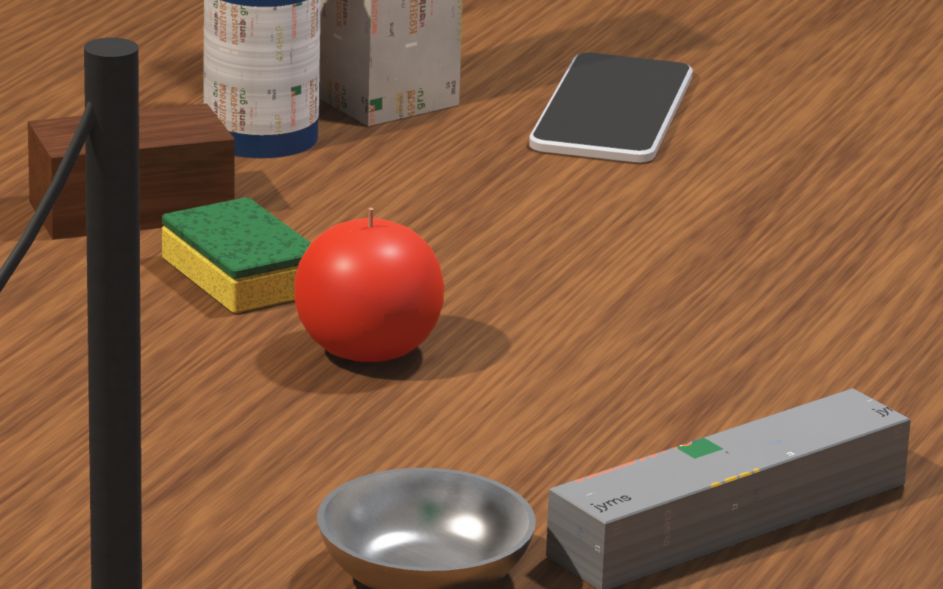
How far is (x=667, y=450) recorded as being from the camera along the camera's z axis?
5.641ft

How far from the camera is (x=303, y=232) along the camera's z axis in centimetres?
203.4

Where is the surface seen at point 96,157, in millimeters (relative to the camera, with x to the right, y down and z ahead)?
(-144, -53, 1391)

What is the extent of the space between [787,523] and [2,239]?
51.9cm

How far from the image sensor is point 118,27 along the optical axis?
2.324m

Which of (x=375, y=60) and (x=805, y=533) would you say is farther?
(x=375, y=60)

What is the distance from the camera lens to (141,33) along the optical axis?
231.6 centimetres

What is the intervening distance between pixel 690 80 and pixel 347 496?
2.128 ft

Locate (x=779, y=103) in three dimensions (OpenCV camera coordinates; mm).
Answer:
(191, -119, 2239)

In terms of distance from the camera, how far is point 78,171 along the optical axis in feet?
6.567

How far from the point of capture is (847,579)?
1.687 metres

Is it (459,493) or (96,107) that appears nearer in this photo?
(96,107)

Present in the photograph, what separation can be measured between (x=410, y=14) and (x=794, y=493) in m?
0.550

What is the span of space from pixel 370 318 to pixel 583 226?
24.7 cm

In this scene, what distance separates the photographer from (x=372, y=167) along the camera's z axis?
212.4cm

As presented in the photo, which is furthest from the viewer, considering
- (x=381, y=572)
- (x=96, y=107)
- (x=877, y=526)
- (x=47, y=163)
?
(x=47, y=163)

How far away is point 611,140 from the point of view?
2153 millimetres
